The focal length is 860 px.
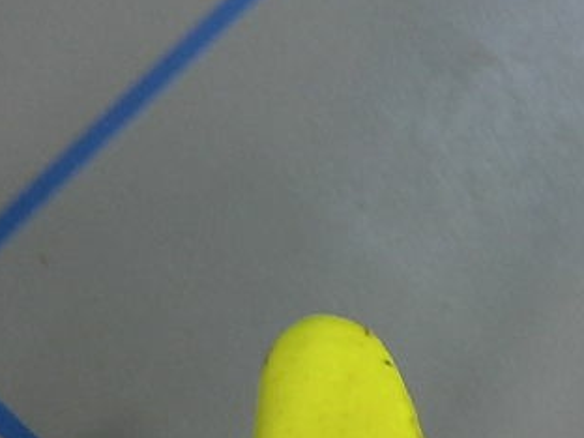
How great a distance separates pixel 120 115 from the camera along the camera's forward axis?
14.54 inches

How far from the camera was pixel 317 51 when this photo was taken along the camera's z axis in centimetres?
38.6

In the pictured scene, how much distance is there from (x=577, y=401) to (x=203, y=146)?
0.201m

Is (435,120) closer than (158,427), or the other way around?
(158,427)

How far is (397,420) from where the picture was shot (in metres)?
0.166

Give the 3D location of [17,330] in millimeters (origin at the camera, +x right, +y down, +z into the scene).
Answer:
(-113, 46, 353)

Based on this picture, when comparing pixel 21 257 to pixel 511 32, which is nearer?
pixel 21 257

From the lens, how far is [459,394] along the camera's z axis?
1.234 ft

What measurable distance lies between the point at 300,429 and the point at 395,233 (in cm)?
22.6

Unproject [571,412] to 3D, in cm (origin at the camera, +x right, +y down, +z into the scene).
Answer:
(12.5, 8.7, 38.3)

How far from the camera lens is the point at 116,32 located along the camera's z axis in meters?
0.374

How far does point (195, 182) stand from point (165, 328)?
6.4 cm

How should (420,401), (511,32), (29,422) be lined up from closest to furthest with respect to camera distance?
(29,422), (420,401), (511,32)

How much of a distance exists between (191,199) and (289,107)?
59mm

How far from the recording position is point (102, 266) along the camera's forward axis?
1.185 feet

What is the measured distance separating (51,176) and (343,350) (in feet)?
0.713

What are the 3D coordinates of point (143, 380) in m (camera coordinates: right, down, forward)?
(-0.062, 0.068, 0.358)

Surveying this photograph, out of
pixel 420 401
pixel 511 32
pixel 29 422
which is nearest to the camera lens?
pixel 29 422

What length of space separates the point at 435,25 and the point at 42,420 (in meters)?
0.242

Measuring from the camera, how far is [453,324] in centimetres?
38.0

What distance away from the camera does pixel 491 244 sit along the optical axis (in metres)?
0.387

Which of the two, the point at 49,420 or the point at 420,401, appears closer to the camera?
the point at 49,420

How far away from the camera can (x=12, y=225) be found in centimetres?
35.8
